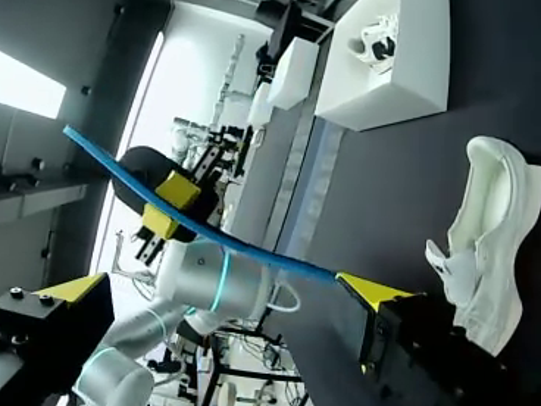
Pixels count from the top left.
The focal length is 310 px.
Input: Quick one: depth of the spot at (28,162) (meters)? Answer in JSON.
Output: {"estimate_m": 3.02}
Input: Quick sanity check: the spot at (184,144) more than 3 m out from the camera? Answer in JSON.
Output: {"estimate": false}
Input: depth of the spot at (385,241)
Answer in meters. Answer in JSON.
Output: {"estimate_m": 0.61}
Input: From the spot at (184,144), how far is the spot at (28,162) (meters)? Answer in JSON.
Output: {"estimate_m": 2.91}
